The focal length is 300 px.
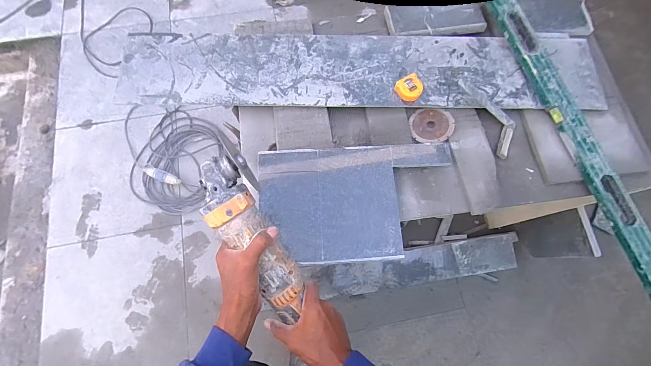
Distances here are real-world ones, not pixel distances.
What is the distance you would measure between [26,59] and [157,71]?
183.7 cm

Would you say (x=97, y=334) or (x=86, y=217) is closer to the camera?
(x=97, y=334)

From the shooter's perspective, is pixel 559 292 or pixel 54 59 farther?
pixel 54 59

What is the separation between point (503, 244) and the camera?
4.355 feet

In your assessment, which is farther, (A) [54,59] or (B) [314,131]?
(A) [54,59]

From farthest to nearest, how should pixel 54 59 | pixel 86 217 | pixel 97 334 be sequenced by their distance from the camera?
pixel 54 59
pixel 86 217
pixel 97 334

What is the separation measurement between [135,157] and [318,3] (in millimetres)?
1340

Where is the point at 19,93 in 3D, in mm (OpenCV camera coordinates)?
(-1942, -565, 1905)

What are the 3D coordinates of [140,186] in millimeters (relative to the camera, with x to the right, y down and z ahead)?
(-887, 15, 1439)

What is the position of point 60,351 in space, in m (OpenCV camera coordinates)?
(-1.082, 0.688, 1.226)

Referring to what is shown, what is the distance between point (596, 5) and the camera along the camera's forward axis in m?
1.731

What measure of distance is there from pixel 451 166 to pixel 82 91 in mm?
1918

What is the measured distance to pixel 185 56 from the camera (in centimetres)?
75.7

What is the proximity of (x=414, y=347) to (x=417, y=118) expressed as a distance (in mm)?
1001

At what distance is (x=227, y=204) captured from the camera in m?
0.419

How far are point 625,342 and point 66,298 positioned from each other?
7.878 feet

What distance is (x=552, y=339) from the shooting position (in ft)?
4.346

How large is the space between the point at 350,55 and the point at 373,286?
95.2 centimetres

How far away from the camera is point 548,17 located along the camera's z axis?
0.800m

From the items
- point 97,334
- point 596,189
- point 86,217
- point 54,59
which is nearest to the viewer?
point 596,189

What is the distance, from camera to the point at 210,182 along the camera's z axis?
424 mm

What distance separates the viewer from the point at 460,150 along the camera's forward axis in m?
0.702

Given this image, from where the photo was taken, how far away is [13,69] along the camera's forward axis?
185.6 centimetres
